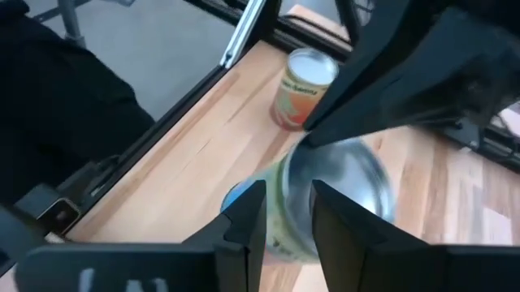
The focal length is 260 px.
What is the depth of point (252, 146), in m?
0.37
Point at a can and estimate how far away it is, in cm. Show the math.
Position in the image: (311, 67)
Opposite edges: (274, 122), (321, 52)
Apparent size = sqrt((321 - 274)^2 + (122 - 52)^2) = 84 px
Real size ≈ 11.7 cm
Depth = focal length * real size / apparent size = 260 * 11.7 / 84 = 36.2 cm
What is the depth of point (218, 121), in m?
0.38
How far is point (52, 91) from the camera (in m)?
0.54
